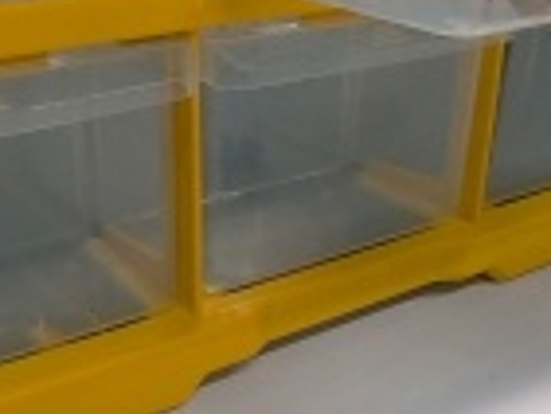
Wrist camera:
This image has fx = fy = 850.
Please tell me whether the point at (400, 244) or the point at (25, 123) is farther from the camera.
the point at (400, 244)
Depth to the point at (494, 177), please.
roughly 33.2 cm
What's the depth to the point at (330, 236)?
roughly 29.0 cm
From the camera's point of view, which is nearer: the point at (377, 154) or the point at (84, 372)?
the point at (84, 372)
